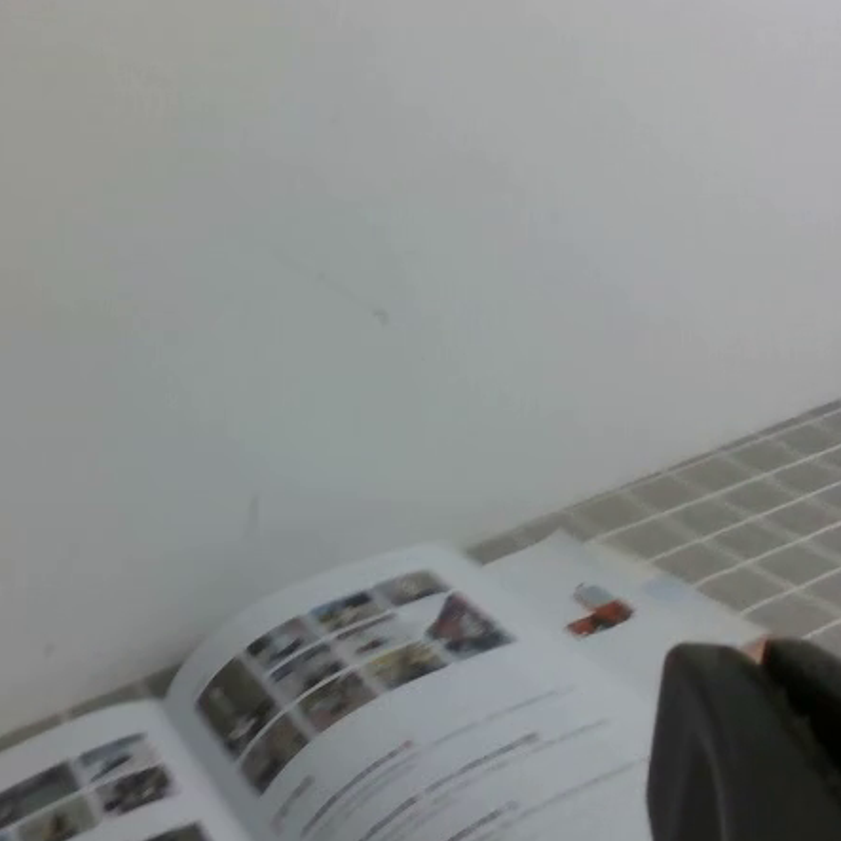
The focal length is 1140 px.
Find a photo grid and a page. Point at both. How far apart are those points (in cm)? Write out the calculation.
Photo grid: pixel (314, 669), depth ≈ 62.9 cm
Page: pixel (103, 796), depth ≈ 60.5 cm
Difference across the image ≈ 12.7 cm
Depth difference = 62.9 − 60.5 = 2.4 cm
Straight-line distance = √(difference across the image² + depth difference²) = √(12.7² + 2.4²) = 12.9 cm
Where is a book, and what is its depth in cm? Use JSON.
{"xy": [420, 714], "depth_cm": 57.7}
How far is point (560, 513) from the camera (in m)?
0.837
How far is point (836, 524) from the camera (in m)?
0.780
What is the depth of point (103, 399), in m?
0.614
